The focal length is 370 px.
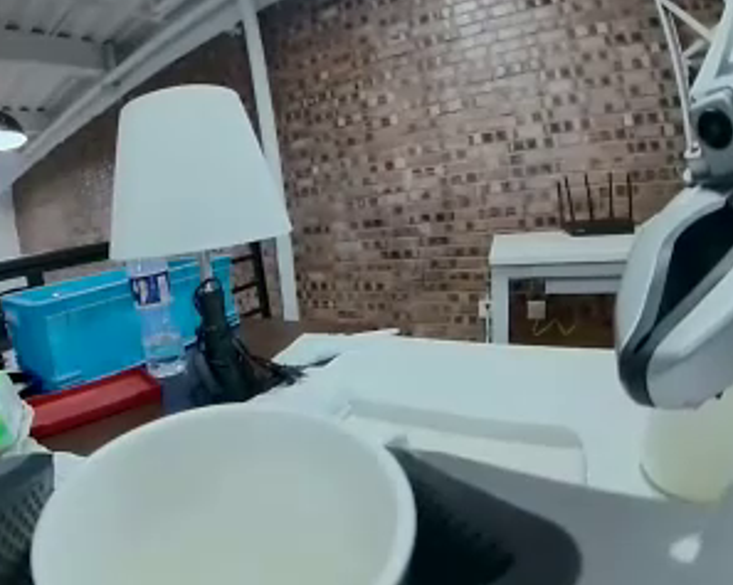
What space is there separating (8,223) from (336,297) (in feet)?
15.77

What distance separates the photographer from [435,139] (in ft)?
6.39

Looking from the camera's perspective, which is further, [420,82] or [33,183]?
[33,183]

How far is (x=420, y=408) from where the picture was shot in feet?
1.28

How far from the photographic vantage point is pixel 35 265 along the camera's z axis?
99.8 cm

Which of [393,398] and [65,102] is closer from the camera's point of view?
[393,398]

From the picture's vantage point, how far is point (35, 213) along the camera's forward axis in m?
3.83

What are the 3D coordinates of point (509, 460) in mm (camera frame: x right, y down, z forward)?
(122, 133, 306)

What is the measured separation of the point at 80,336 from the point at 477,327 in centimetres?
196.8

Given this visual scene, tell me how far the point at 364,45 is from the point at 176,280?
194.0cm

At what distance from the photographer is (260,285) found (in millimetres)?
2352

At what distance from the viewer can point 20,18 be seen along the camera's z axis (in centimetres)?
164.4

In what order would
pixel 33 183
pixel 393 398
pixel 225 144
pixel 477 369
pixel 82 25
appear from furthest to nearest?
1. pixel 33 183
2. pixel 82 25
3. pixel 477 369
4. pixel 393 398
5. pixel 225 144

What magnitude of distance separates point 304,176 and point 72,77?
10.775ft

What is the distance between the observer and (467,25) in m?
1.73

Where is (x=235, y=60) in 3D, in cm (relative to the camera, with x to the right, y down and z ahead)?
(-79.8, -163.5, 221.4)

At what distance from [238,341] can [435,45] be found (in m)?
1.98

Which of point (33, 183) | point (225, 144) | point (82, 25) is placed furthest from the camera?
point (33, 183)

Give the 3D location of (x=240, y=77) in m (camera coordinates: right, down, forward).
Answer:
(-0.768, -1.493, 2.231)

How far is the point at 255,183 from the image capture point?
1.212 ft

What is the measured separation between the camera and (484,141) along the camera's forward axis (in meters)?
1.87

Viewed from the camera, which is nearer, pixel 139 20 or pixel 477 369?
pixel 477 369

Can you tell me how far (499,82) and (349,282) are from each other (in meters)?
1.36
